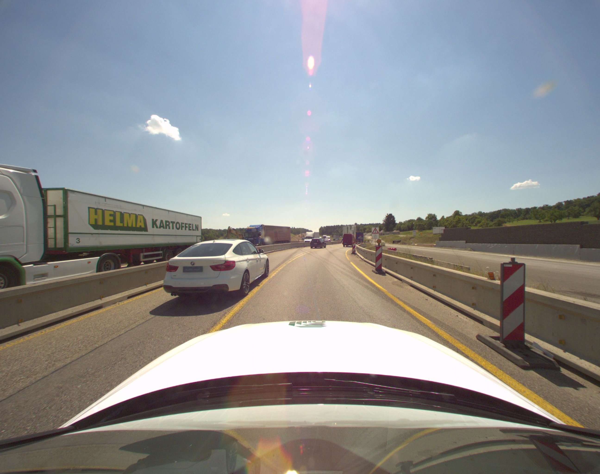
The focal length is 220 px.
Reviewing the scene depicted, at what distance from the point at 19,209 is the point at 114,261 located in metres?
3.89

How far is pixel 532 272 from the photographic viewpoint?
17.4 m

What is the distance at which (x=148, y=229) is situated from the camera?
41.7ft

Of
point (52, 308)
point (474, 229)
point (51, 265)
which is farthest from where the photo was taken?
point (474, 229)

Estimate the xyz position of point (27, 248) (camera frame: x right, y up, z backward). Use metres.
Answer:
(-8.61, -0.40, -6.98)

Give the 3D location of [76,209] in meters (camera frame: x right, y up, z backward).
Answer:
(-8.96, 1.00, -8.83)

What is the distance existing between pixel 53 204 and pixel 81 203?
1.08 m

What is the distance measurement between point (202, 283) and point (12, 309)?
2919mm

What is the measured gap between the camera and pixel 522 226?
121 ft

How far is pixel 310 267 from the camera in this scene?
12.0 metres

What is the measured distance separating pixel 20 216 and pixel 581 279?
28.4 meters

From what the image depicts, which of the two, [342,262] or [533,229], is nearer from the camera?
[342,262]

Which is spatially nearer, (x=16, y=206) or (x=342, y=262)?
(x=16, y=206)

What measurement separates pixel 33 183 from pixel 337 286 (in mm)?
10397

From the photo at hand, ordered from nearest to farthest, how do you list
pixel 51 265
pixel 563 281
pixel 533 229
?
pixel 51 265 → pixel 563 281 → pixel 533 229

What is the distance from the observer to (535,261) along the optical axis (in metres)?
25.8

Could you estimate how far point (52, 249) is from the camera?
771cm

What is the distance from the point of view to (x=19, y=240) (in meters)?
6.80

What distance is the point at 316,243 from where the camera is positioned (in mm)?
33569

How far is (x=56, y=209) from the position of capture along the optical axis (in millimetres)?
7859

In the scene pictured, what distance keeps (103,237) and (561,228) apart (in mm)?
49235

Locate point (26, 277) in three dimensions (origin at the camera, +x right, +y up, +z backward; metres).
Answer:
(-8.62, -1.27, -6.98)

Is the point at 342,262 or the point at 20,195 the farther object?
the point at 342,262
